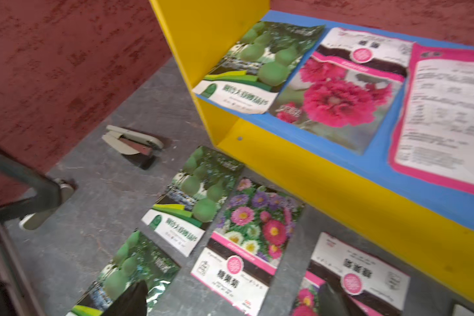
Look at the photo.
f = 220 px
* **the pink-backed bag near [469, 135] left or right of hand:** right
* **the pink-backed bag vert. offset from the gripper's centerline, wrist cam (cm):** up 2.5
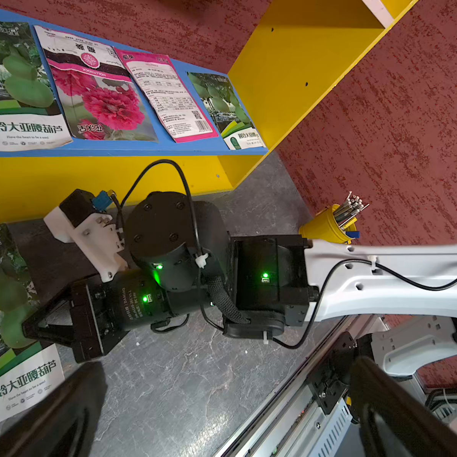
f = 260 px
* **the blue board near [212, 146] left or right of hand:** left
* **the blue board vert. offset from the gripper's centerline, wrist cam (cm):** up 0.4
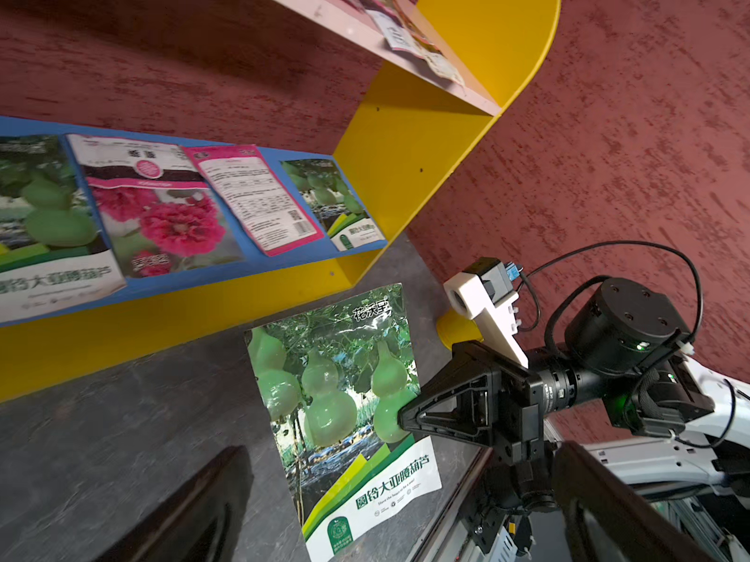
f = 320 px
* **the blue board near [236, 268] left or right of hand:** left
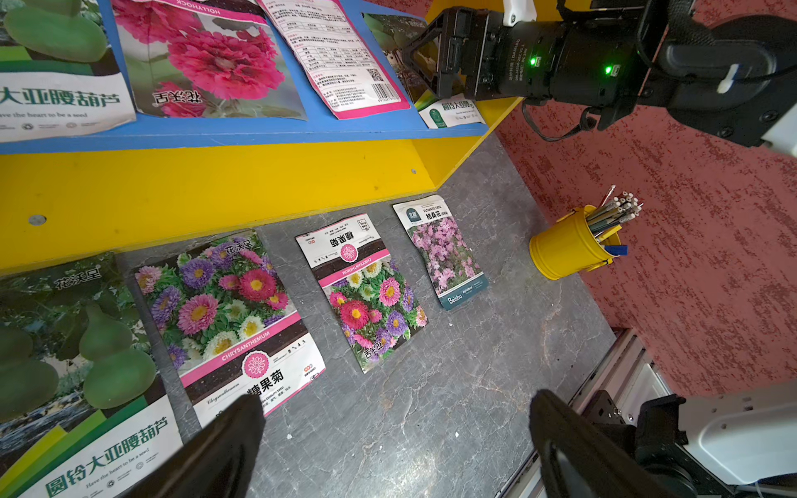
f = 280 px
* **the flowered seed bag near [458, 277] left or right of hand:** right
